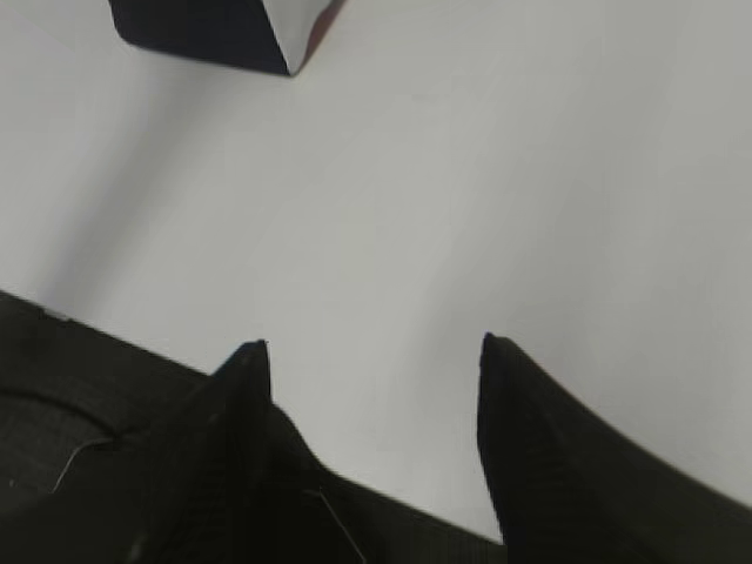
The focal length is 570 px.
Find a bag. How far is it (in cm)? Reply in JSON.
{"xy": [212, 31], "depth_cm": 39.0}
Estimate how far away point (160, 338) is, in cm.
37.6
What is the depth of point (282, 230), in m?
0.394
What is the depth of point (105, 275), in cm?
39.4
